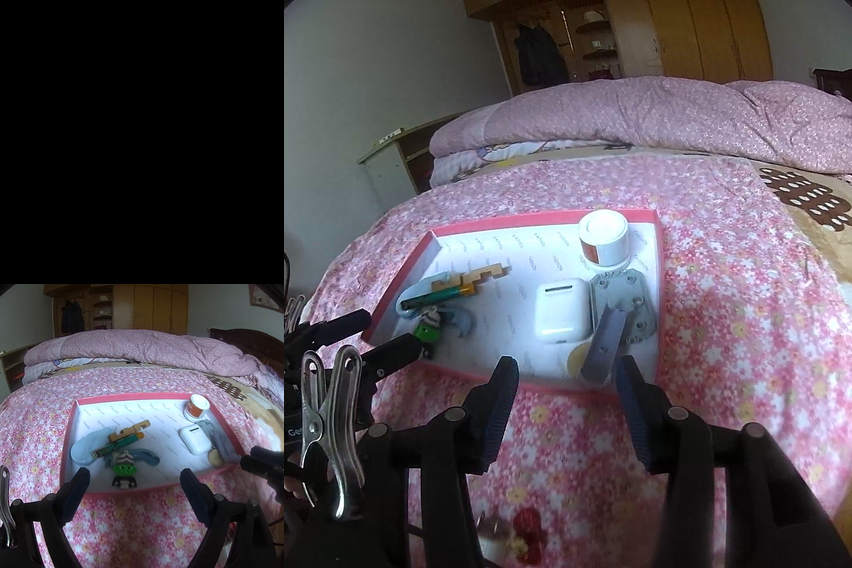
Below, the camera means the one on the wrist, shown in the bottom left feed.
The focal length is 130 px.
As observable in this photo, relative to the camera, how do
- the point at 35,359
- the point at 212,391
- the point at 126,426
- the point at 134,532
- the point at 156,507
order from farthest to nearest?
the point at 35,359, the point at 212,391, the point at 126,426, the point at 156,507, the point at 134,532

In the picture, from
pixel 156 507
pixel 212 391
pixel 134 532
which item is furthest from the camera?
pixel 212 391

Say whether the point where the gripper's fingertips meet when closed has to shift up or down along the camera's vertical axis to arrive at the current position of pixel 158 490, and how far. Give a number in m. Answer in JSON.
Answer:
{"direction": "down", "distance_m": 0.044}

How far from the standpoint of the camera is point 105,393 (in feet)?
0.997

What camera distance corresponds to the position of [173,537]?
0.120m

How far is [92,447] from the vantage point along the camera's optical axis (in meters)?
0.179

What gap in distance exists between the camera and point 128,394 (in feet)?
0.824

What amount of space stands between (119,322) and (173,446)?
2904 mm

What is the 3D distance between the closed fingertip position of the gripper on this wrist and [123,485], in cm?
4.4

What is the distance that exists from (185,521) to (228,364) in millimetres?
851

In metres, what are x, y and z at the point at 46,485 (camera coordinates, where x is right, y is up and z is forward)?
(-0.138, -0.085, 0.143)

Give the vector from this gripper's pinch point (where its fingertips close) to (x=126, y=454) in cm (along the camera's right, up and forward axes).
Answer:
(-1.2, 0.6, 4.1)

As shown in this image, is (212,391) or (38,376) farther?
(38,376)

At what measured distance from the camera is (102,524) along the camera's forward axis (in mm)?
124

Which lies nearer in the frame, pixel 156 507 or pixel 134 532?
pixel 134 532

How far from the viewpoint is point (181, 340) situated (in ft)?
2.229

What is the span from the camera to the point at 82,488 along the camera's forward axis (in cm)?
8.8

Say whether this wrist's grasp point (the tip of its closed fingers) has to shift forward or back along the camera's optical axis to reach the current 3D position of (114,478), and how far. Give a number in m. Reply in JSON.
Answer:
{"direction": "forward", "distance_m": 0.029}

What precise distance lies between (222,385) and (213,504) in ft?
2.083

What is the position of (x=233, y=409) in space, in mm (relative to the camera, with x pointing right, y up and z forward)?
(267, 53, 323)

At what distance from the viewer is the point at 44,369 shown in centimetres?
58.5

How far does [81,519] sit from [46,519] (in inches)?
4.19

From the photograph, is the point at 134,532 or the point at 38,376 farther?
the point at 38,376

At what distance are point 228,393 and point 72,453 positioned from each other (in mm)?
582

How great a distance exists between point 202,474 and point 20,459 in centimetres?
31.1

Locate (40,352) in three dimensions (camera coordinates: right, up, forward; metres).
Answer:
(-0.594, 0.454, 0.538)

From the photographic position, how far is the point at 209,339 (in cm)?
64.5
